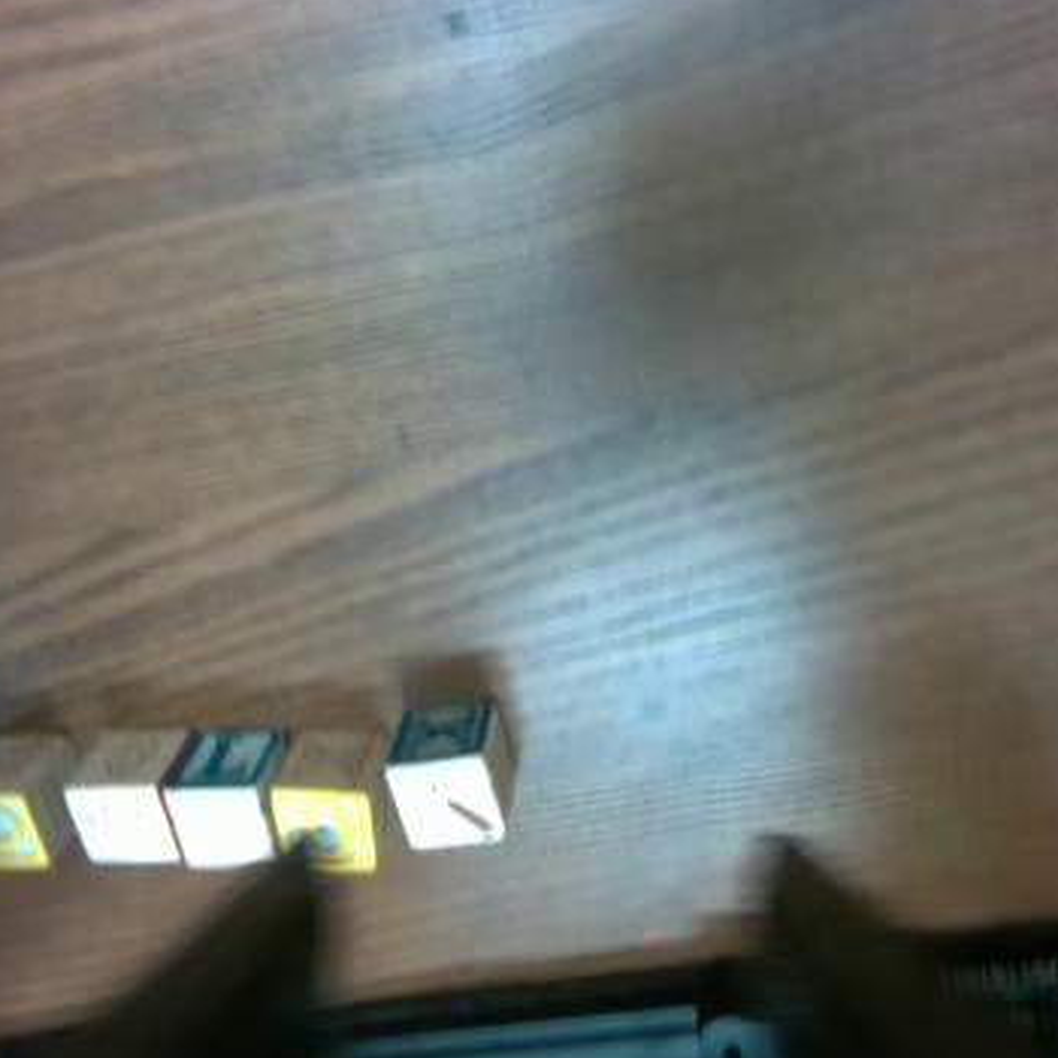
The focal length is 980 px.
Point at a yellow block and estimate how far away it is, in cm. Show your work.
Position in the image: (321, 817)
Edges: (276, 829), (373, 829)
Size in the image = 373 - 276 = 97 px
Real size: about 3.0 cm
Distance from the camera = focal length * real size / size in the image = 980 * 3.0 / 97 = 30.3 cm
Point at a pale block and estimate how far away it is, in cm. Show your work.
Position in the image: (113, 799)
Edges: (126, 733), (126, 863)
Size in the image = 863 - 733 = 130 px
Real size: about 4.0 cm
Distance from the camera = focal length * real size / size in the image = 980 * 4.0 / 130 = 30.2 cm
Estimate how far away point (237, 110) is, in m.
0.23
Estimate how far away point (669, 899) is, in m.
0.33
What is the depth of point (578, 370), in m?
0.25
